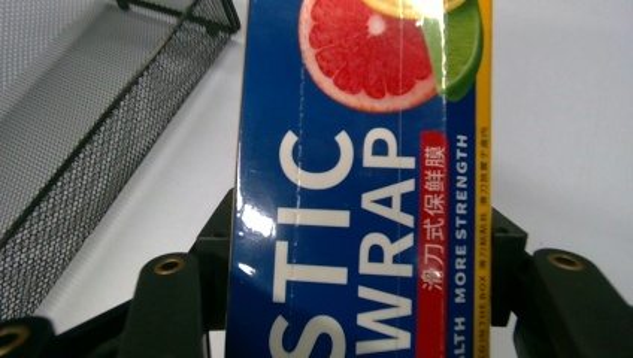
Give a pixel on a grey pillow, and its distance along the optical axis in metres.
The camera can't see the grey pillow from here.
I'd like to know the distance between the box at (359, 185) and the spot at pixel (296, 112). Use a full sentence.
The distance separating the box at (359, 185) and the spot at pixel (296, 112) is roughly 0.021 metres.
